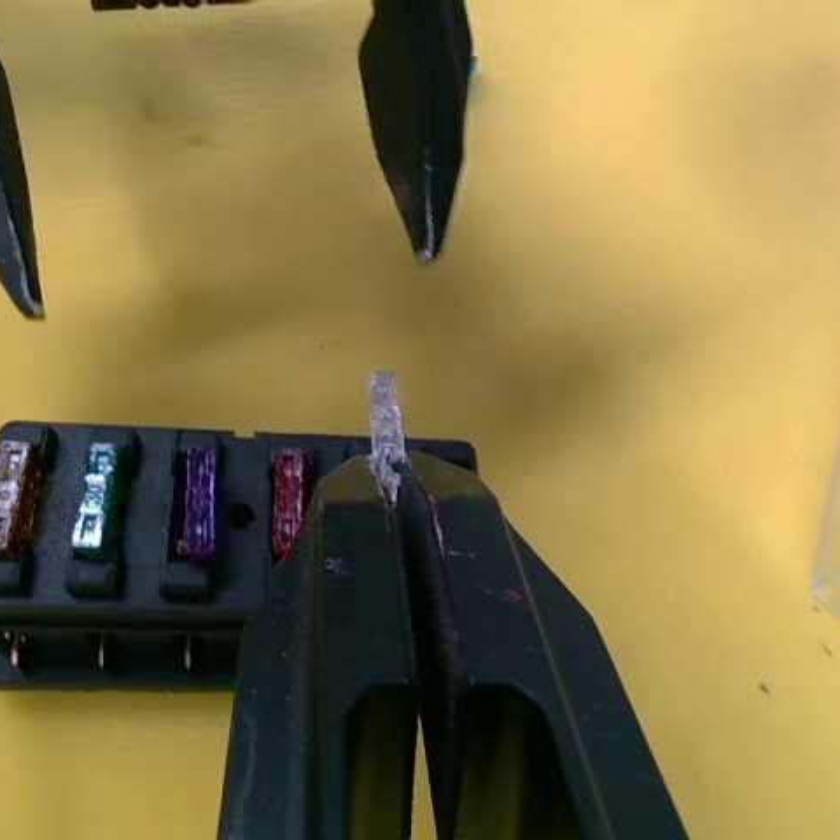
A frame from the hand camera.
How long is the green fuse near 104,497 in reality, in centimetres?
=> 2.1 cm
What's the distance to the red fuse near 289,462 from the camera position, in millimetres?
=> 125 mm
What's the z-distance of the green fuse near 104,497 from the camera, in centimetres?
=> 11.9 cm
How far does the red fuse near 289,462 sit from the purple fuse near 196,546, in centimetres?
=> 2.2 cm
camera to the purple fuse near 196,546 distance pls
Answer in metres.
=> 0.116 m
